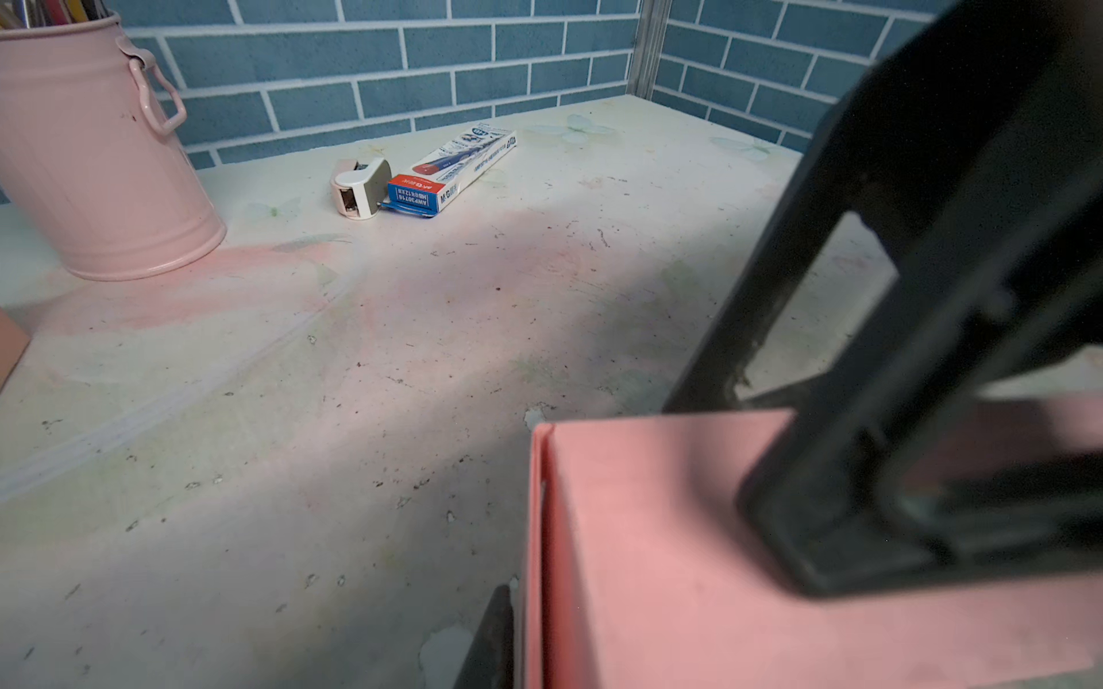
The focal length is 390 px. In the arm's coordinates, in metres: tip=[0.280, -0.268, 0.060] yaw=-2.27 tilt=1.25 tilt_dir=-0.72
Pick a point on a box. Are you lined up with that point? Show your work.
Box: pixel (423, 190)
Going straight down, the gripper lands at: (533, 601)
Error right in the picture ≈ -0.091 m
Error up in the picture ≈ 0.307 m
Picture right, in the arm's axes = (cos(yaw), sin(yaw)) = (cos(-2.27), sin(-2.27)) = (-0.644, -0.765)
Picture up, in the arm's axes = (-sin(yaw), cos(yaw)) = (0.765, -0.644)
Move = error right × picture right + error up × picture up = -0.091 × (-0.644, -0.765) + 0.307 × (0.765, -0.644) = (0.293, -0.128) m
New position = tip + move = (0.280, -0.268) + (0.293, -0.128) = (0.573, -0.396) m
Length of the move = √(0.293² + (-0.128)²) = 0.320 m
Lined up (within 0.02 m)? 0.320 ≥ 0.02, so no
